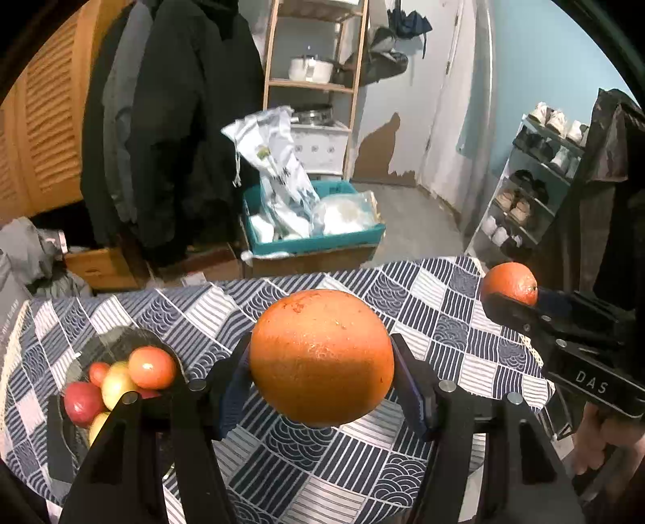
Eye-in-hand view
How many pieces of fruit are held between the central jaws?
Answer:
Just one
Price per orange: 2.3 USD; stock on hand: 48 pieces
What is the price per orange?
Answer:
The price per orange is 2.3 USD.
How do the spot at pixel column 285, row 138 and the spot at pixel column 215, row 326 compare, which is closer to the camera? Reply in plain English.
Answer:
The spot at pixel column 215, row 326, it seems.
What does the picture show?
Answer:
A gripper holds an orange fruit above a table with a patterned blue and white cloth and a bowl of produce, with hanging jackets, a teal crate and a shoe rack behind.
